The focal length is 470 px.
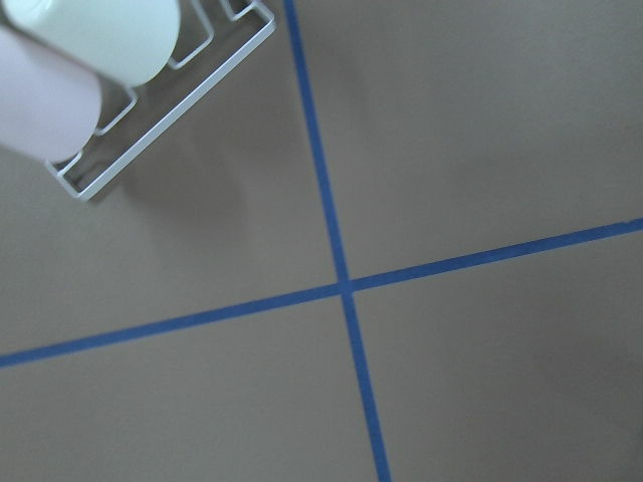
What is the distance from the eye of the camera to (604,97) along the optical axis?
1.296 ft

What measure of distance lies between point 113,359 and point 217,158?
190mm

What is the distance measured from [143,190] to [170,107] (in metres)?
0.08

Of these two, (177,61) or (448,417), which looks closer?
(448,417)

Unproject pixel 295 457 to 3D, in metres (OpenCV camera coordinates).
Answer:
(-0.021, 0.168, 0.367)

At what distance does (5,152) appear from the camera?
0.42m

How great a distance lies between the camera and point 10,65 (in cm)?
27.7

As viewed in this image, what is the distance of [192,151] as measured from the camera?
408mm

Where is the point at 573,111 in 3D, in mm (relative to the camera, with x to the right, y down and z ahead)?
(212, -112, 395)

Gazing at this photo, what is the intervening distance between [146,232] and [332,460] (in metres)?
0.24

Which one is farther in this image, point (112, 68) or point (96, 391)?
point (96, 391)

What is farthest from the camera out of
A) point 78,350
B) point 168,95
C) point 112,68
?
point 168,95

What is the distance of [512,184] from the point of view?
0.39 meters

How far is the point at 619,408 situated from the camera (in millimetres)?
359

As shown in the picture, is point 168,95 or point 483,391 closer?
point 483,391

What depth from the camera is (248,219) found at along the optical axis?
396mm

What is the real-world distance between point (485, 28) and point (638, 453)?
367mm

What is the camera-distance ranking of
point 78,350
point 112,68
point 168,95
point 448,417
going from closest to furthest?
1. point 112,68
2. point 448,417
3. point 78,350
4. point 168,95

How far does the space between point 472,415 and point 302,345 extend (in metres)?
0.14

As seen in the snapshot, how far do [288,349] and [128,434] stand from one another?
147mm

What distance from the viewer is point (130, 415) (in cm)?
37.9

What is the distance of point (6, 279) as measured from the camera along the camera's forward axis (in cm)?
40.1

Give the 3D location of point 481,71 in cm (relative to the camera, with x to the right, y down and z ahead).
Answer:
(13.8, -14.9, 40.4)
